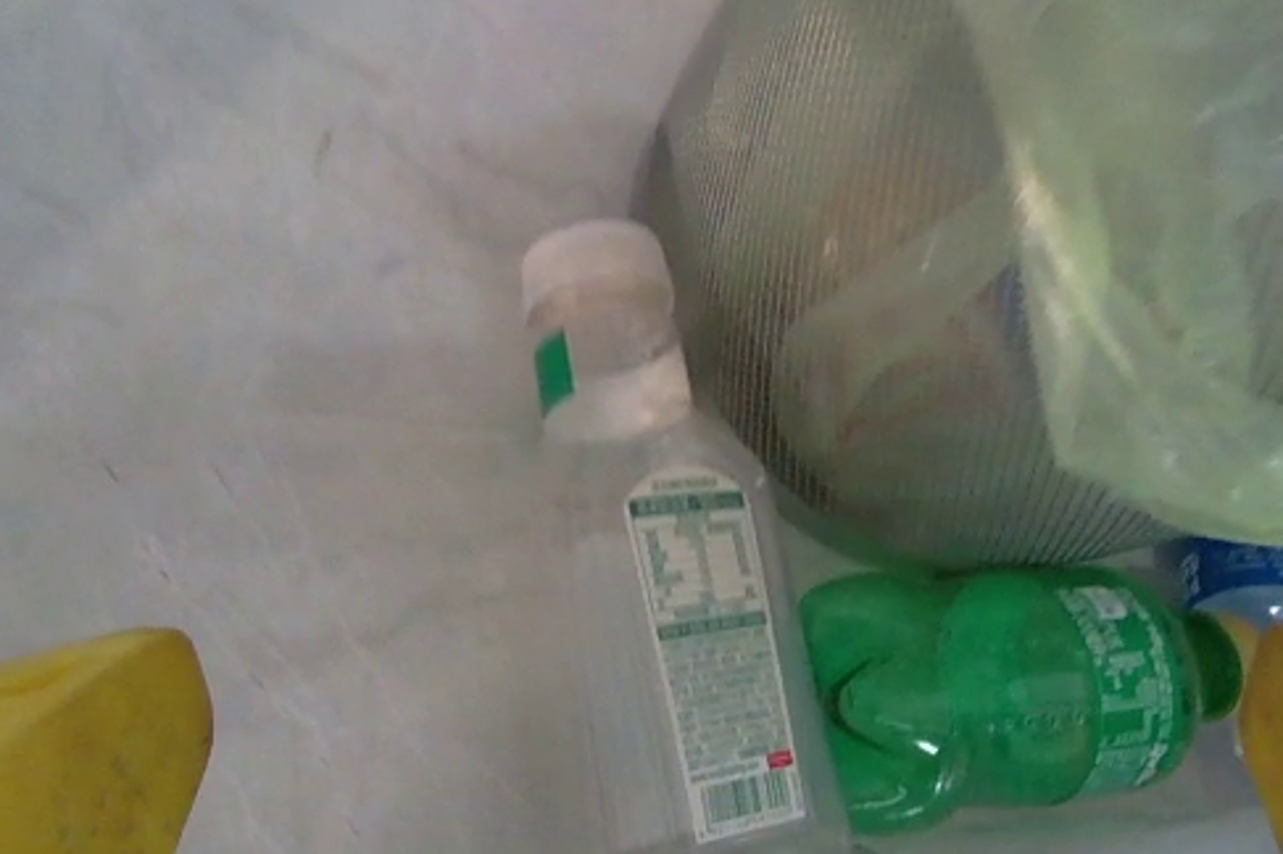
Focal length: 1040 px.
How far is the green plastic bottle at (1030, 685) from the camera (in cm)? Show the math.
Actual size ≈ 5.7 cm
Edges: (1010, 574), (1051, 802)
Apparent size = √((1051 - 1010)² + (802 - 574)²) = 232 px
Depth = focal length · actual size / apparent size = 1040 · 5.7 / 232 = 25.6 cm
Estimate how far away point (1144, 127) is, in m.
0.159
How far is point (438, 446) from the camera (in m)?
0.277
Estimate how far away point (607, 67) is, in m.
0.363
